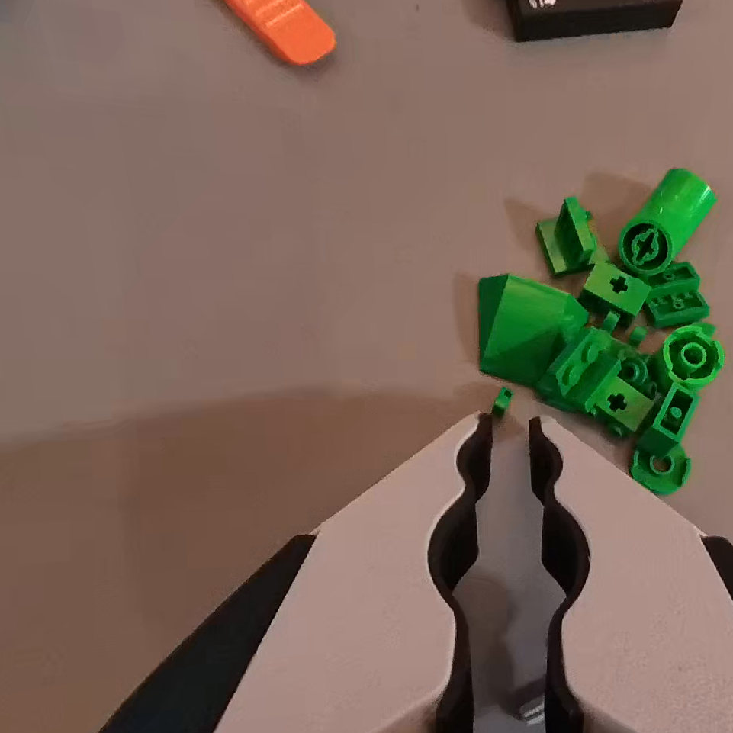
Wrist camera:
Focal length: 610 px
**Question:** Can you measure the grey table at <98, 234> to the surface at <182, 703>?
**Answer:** 0.141 m.

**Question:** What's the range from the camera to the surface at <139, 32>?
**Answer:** 0.210 m.

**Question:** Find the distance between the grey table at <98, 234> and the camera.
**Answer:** 0.187 m.

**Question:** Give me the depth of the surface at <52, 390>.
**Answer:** 0.172 m.

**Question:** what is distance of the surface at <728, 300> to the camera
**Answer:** 0.159 m.

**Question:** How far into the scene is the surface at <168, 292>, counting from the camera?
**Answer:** 0.179 m.

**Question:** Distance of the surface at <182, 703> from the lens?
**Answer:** 0.072 m.

